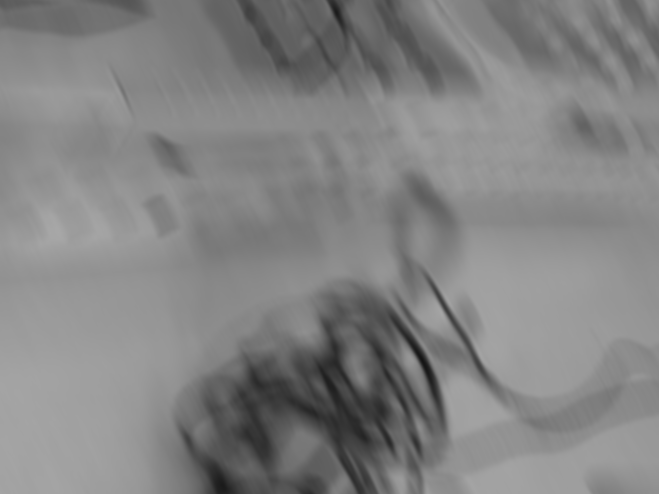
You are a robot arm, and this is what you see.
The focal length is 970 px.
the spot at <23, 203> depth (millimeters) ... 238
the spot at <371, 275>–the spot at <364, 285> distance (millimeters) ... 7
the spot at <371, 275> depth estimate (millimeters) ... 355
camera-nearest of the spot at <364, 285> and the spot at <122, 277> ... spot at <122, 277>
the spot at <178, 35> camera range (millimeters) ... 377
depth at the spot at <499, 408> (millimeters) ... 348
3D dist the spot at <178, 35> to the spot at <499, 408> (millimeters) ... 183
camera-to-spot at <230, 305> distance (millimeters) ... 306
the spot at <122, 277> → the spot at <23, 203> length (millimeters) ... 55
